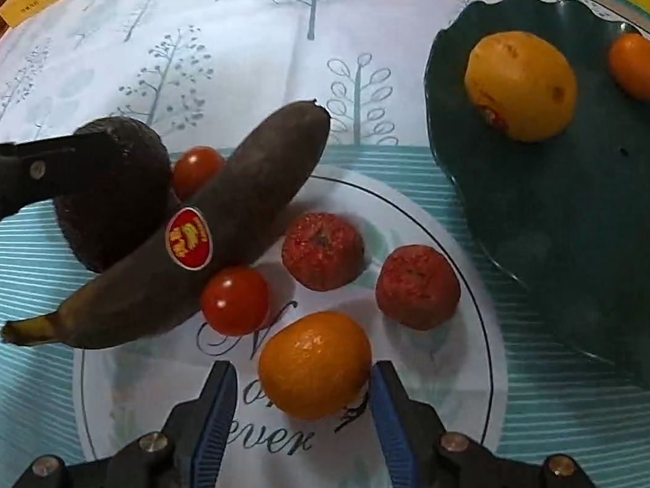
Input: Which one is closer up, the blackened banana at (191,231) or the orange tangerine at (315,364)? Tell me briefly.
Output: Looks like the orange tangerine.
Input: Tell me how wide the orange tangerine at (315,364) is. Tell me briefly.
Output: roughly 38 millimeters
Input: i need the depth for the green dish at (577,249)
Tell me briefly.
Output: The depth is 133 millimeters.
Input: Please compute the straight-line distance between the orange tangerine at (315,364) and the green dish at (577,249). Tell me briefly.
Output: Roughly 125 millimeters.
